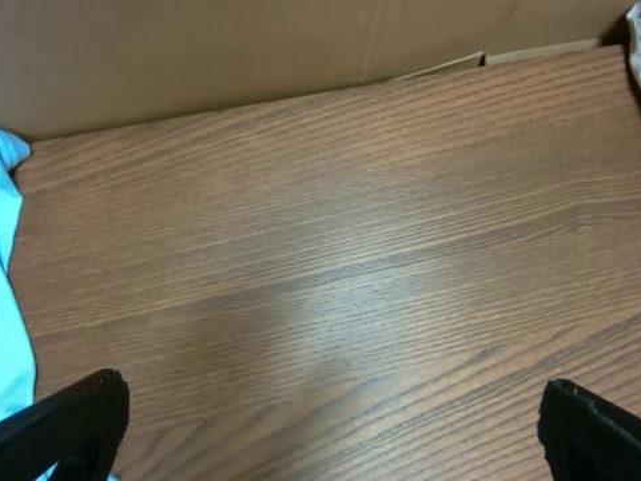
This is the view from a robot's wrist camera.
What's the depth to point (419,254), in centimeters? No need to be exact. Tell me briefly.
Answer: Along the camera's viewing axis, point (419,254) is 37 cm out.
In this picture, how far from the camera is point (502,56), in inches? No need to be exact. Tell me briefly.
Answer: From where the picture was taken, point (502,56) is about 17 in away.
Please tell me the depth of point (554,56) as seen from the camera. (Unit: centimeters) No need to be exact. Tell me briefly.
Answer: The range from the camera to point (554,56) is 42 cm.
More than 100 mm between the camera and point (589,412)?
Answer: No.
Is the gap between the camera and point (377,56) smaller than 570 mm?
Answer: Yes.
